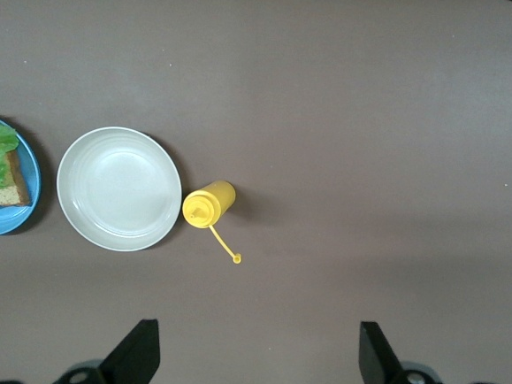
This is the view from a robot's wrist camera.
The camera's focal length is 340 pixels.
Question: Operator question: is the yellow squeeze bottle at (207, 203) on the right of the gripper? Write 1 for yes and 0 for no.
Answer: 0

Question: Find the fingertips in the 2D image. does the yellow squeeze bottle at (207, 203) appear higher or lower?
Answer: higher

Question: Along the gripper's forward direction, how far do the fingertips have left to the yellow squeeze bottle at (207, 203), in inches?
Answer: 10.1in

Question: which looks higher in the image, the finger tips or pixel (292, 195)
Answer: pixel (292, 195)

